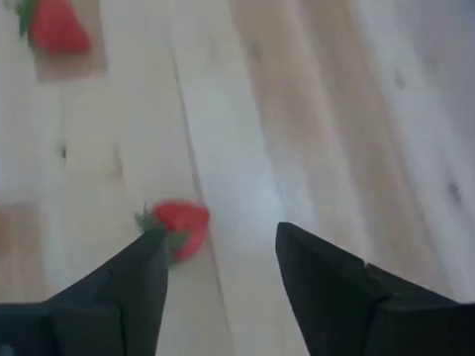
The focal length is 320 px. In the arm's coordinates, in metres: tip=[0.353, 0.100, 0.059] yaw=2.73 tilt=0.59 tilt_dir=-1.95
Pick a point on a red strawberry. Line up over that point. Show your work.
Red strawberry: at (51, 28)
Spot straight below the gripper: (214, 242)
Error right in the image ≈ -0.097 m
Error up in the image ≈ 0.124 m
Image right, in the arm's axes = (cos(yaw), sin(yaw)) = (cos(2.73), sin(2.73)) = (-0.916, 0.400)
Image up, in the arm's axes = (-sin(yaw), cos(yaw)) = (-0.400, -0.916)
Move = error right × image right + error up × image up = -0.097 × (-0.916, 0.400) + 0.124 × (-0.400, -0.916) = (0.039, -0.152) m
Target = tip + move = (0.353, 0.100) + (0.039, -0.152) = (0.392, -0.052) m
Distance to move = √(0.039² + (-0.152)²) = 0.157 m
Lined up before moving (within 0.02 m)? 0.157 ≥ 0.02, so no
